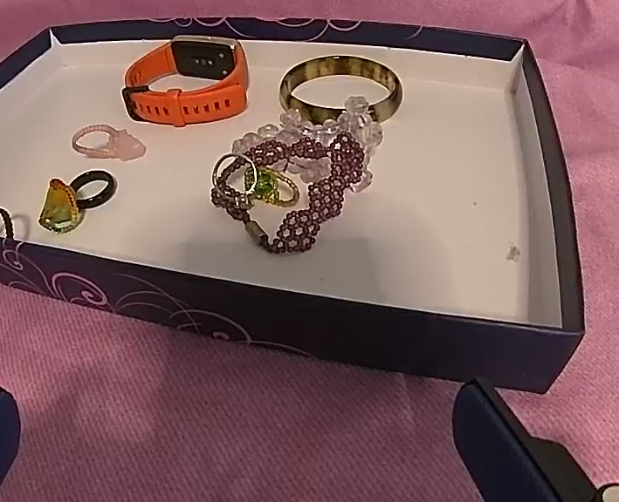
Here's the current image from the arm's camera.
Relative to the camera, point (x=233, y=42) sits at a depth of 269 millimetres.
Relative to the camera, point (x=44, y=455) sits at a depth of 138 millimetres.
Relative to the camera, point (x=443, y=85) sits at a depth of 272 millimetres.
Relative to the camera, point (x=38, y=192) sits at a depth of 224 millimetres.
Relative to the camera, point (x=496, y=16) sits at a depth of 312 millimetres.
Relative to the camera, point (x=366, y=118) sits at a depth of 213 millimetres.
